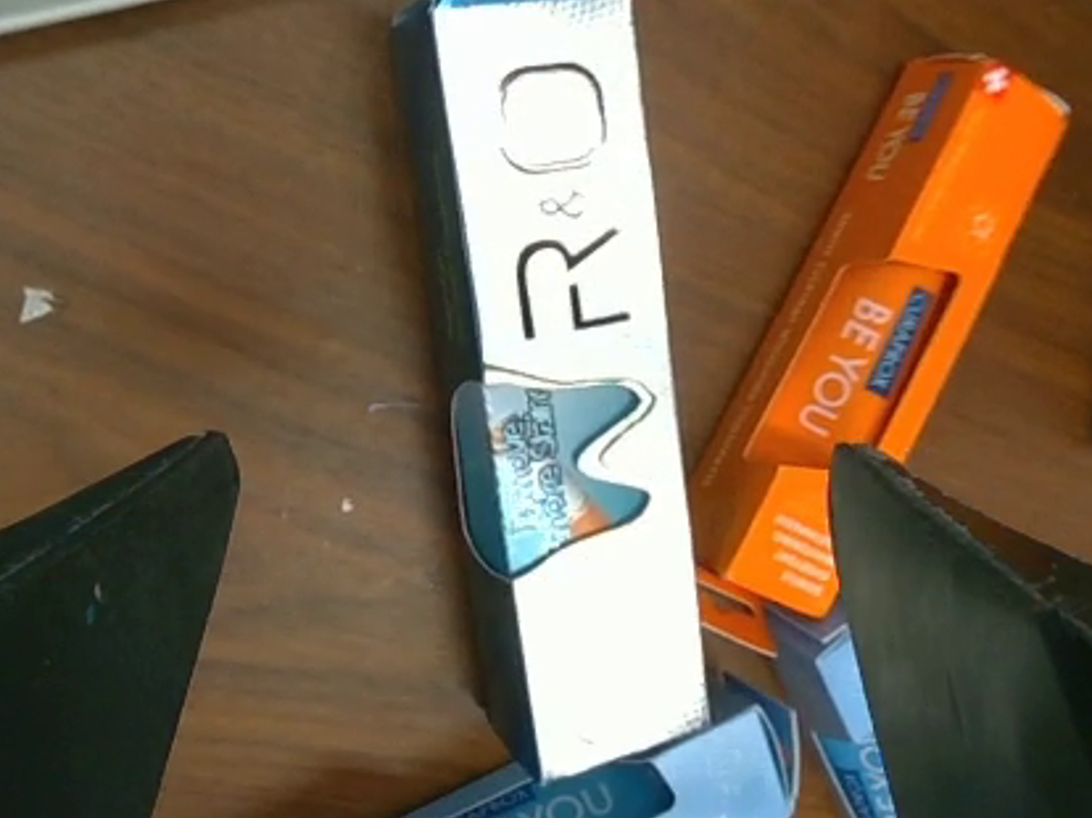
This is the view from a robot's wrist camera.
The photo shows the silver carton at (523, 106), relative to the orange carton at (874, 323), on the left.
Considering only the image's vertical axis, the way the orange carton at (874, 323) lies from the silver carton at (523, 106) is down.
